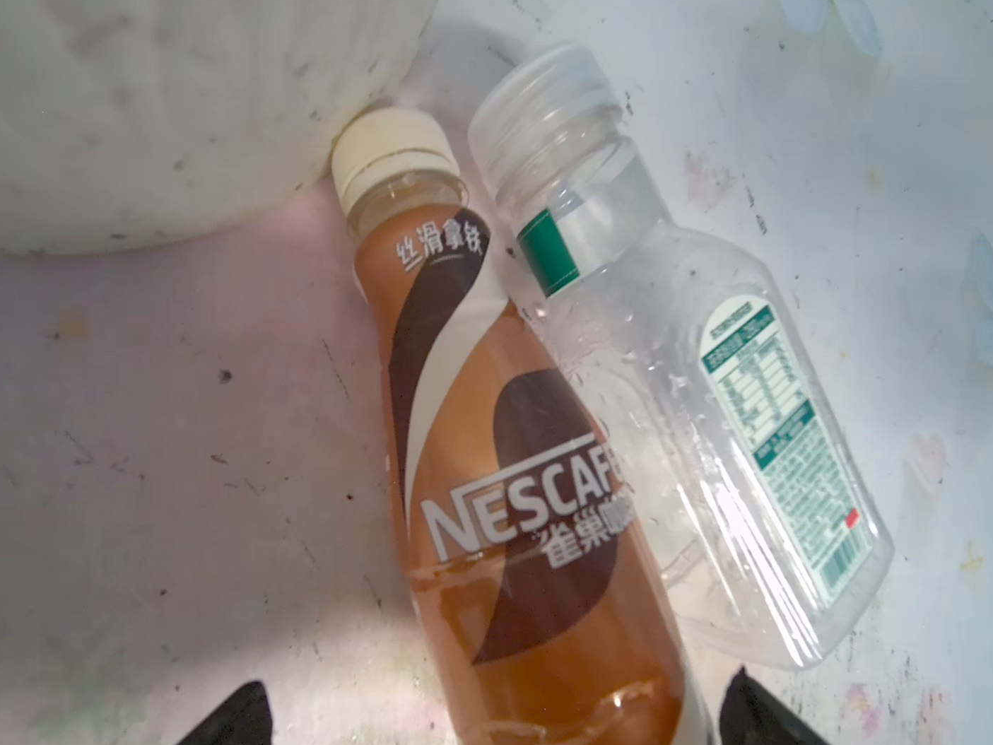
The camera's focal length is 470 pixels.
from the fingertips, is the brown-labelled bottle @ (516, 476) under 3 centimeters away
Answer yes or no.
No

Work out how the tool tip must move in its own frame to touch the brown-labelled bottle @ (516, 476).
Right by 0.5 centimeters, up by 3.7 centimeters, forward by 1.8 centimeters

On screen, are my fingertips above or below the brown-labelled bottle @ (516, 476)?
Below

